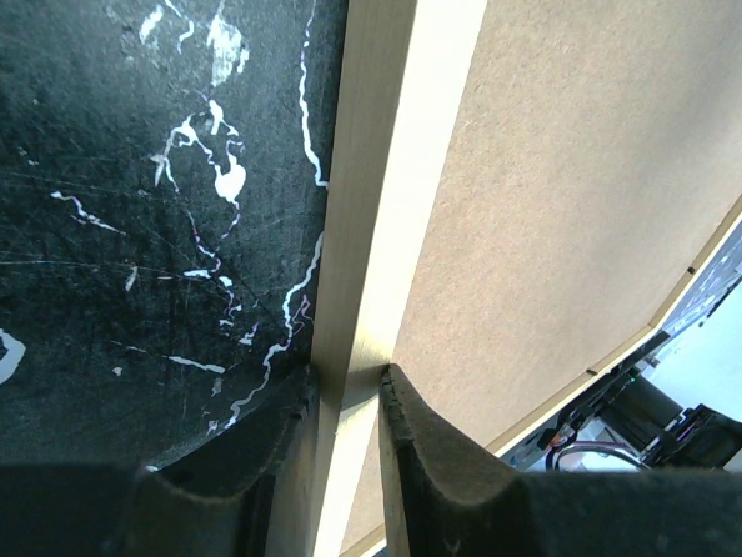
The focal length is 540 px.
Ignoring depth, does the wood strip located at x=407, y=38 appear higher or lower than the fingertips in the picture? Higher.
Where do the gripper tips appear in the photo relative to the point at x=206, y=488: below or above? Above.
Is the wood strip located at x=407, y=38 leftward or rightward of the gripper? Right.
